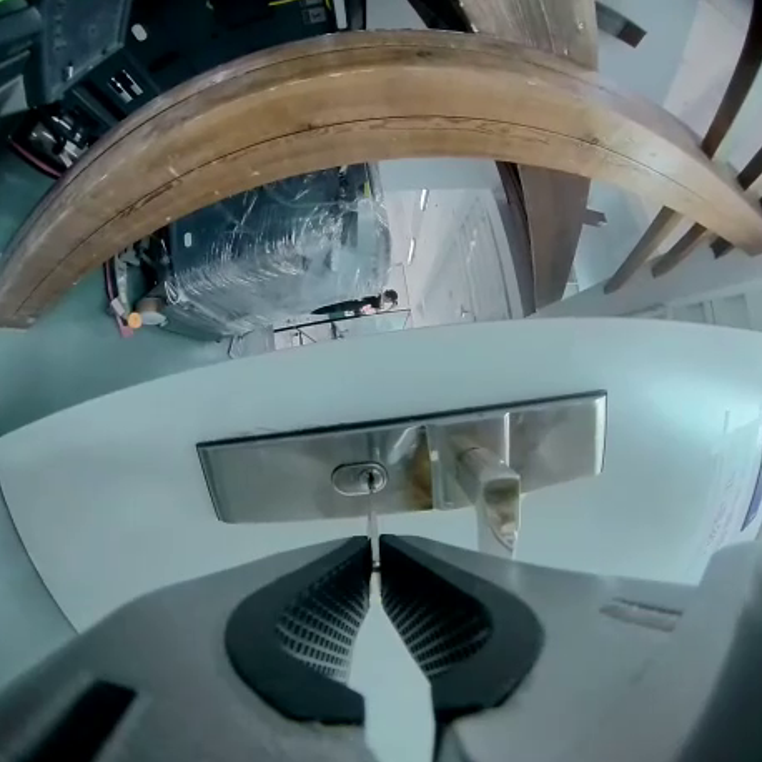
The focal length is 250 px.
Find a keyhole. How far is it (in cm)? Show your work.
Position in the image: (360, 479)
Endpoints: (331, 482), (386, 476)
Apparent span = sqrt((386 - 331)^2 + (482 - 476)^2) = 55 px
Physical span ≈ 3.6 cm
Distance from the camera = focal length * physical span / apparent span = 250 * 3.6 / 55 = 16.4 cm
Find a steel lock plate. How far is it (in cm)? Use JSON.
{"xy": [275, 481], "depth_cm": 16.9}
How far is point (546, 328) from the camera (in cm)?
14.8
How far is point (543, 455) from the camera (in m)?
0.159
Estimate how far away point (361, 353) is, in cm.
15.6
